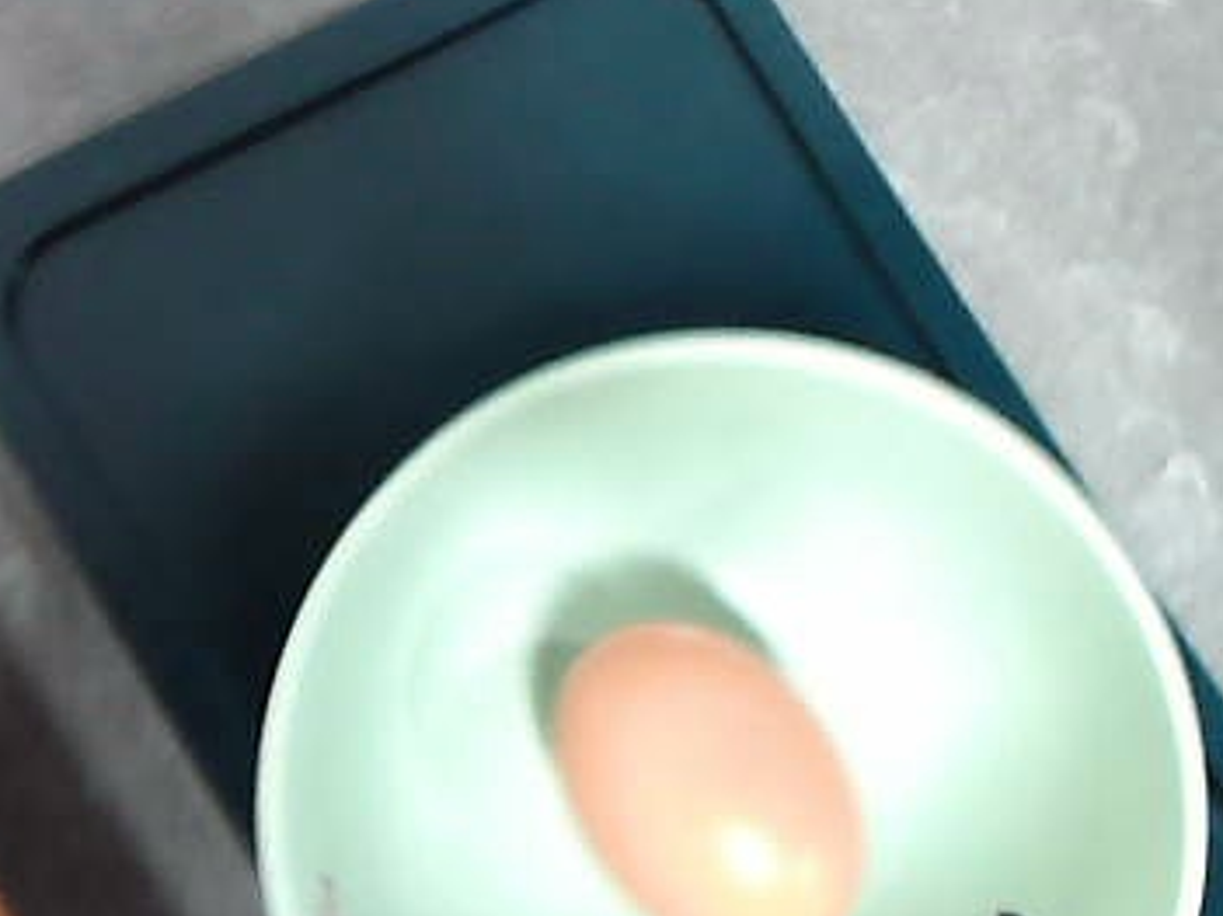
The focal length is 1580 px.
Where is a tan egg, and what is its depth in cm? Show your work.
Location: (709, 788)
Endpoints: (598, 853), (824, 730)
Span in pixels = sqrt((824 - 598)**2 + (853 - 730)**2) = 257 px
Real span ~ 4.4 cm
Depth = focal length * real span / span in pixels = 1580 * 4.4 / 257 = 27.1 cm
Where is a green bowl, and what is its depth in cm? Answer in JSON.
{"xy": [1054, 663], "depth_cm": 25.9}
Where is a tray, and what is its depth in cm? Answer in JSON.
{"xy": [395, 175], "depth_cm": 29.6}
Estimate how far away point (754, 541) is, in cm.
28.5
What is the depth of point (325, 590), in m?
0.23
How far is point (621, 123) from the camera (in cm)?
30.4
